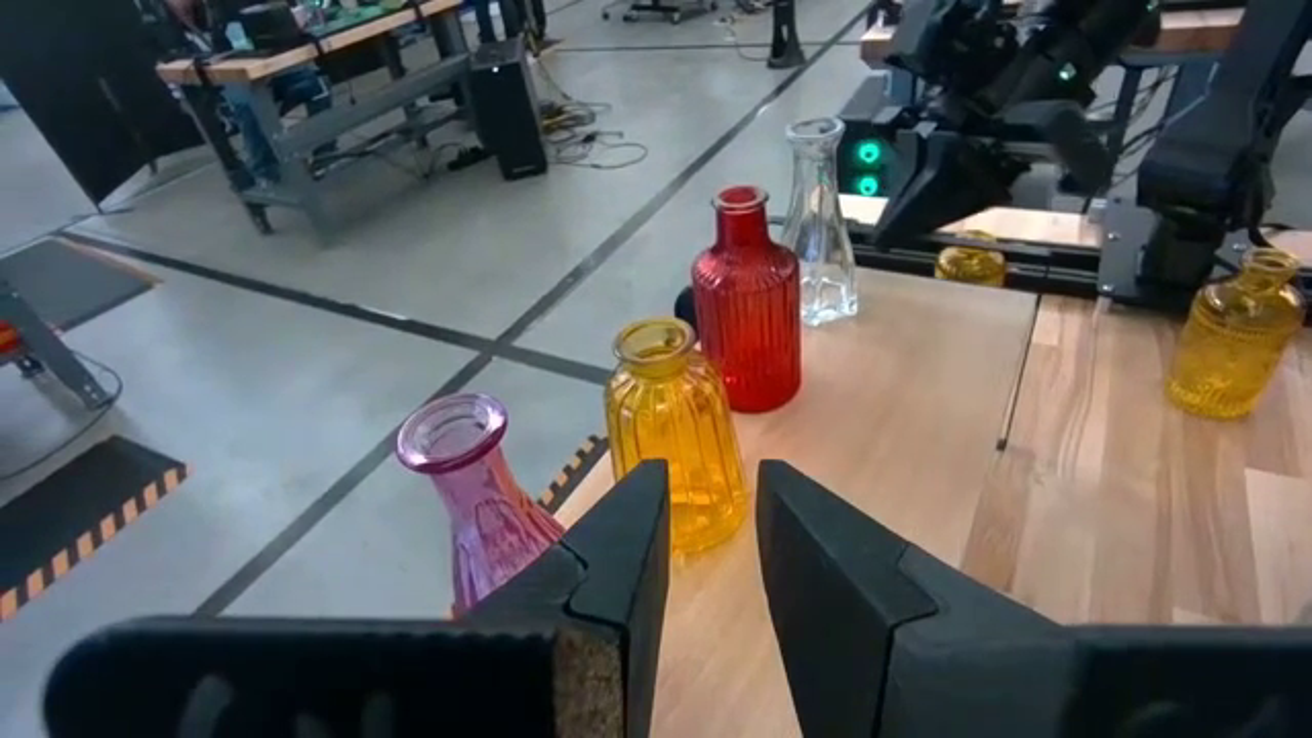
Query: Next: overall length of the red vase at (745, 269). [meters]
Result: ~0.127 m
Query: Let's figure out how wide the red vase at (745, 269) is. [meters]
Result: ~0.056 m
Query: How far is the amber-yellow vase at (667, 406) from the pink vase at (447, 439) (meters)?
Result: ~0.106 m
